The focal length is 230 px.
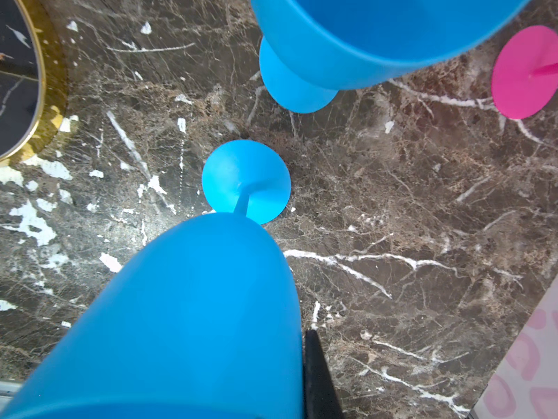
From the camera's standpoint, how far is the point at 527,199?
242 millimetres

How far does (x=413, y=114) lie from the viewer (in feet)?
0.703

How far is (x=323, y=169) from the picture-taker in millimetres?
225

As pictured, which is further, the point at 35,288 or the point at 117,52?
the point at 35,288

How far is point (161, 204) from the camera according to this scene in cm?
22.9

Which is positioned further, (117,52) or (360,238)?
(360,238)

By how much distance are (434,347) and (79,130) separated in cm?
44.6

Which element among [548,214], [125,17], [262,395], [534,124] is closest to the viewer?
[262,395]

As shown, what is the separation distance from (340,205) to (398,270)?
4.13 inches

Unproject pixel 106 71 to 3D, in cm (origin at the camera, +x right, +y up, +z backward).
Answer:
(-13.6, 10.3, -20.0)

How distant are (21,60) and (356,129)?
256 millimetres

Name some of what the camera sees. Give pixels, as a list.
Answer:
- blue wine glass [183, 308]

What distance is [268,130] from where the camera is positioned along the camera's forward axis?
0.214 m

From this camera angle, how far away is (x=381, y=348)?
0.288m

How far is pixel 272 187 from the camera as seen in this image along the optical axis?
0.214 meters

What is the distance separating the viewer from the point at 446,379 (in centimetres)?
30.8

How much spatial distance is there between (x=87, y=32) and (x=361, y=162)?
24.4 centimetres

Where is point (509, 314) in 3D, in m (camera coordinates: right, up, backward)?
(0.306, -0.130, -0.284)
